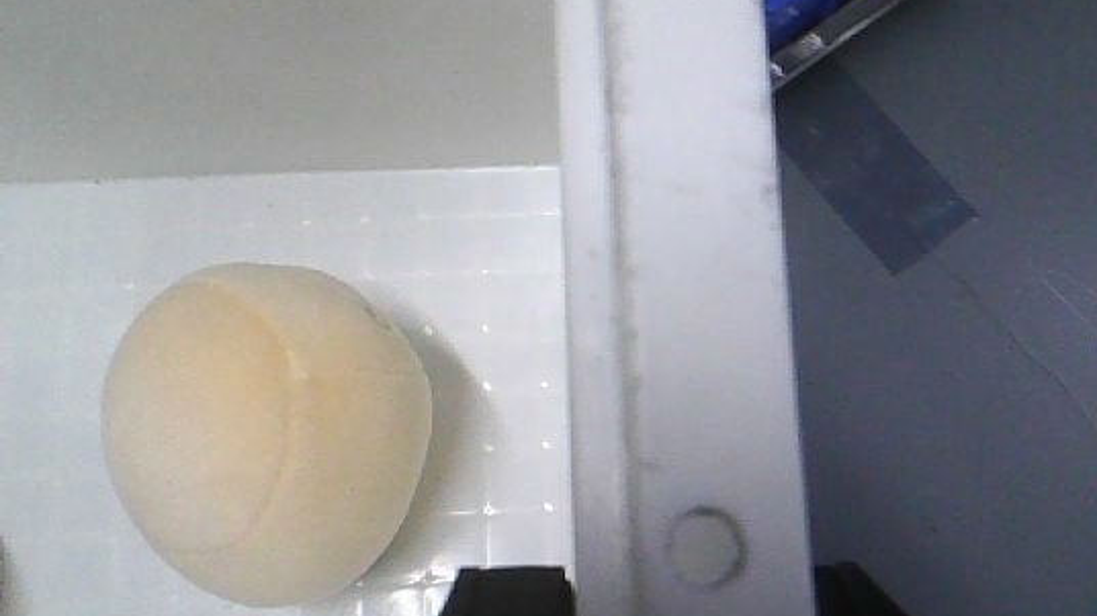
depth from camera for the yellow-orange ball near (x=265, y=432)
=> 23.5 cm
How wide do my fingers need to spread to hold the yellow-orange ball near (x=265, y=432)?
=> 8.4 cm
